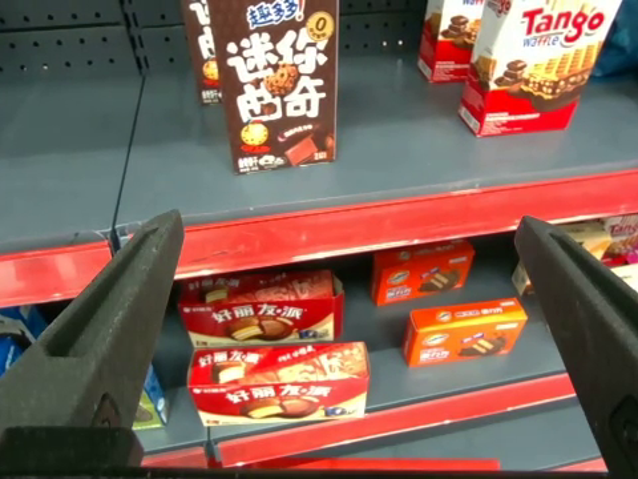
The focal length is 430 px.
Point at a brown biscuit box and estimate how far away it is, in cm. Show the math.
Location: (275, 33)
Opposite edges: (221, 86), (335, 86)
Apparent span = 335 - 221 = 114 px
Actual span ≈ 9.1 cm
Depth = focal length * actual span / apparent span = 430 * 9.1 / 114 = 34.3 cm
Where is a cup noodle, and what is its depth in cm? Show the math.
Location: (541, 37)
Opposite edges: (475, 48), (588, 78)
Apparent span = sqrt((588 - 475)^2 + (78 - 48)^2) = 117 px
Actual span ≈ 11.3 cm
Depth = focal length * actual span / apparent span = 430 * 11.3 / 117 = 41.5 cm
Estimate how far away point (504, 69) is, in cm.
39.1
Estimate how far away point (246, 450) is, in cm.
63.5
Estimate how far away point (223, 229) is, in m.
0.340
